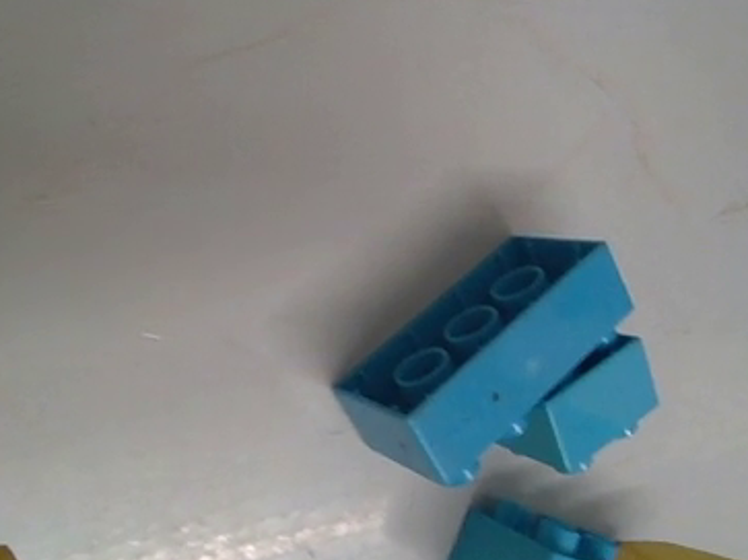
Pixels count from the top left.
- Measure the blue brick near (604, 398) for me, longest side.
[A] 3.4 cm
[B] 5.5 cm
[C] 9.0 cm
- A
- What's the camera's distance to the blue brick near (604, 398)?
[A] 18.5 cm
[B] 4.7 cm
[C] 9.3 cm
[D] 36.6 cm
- A
